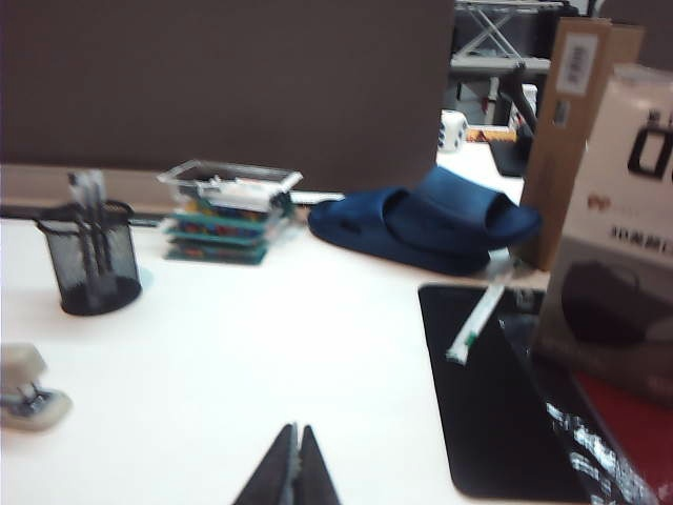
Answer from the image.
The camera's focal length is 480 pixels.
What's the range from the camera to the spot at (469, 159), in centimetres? 112.5 cm.
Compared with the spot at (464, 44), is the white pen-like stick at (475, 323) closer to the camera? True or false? True.
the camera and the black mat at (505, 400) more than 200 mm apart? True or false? True.
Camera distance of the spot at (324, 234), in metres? 0.691 m.
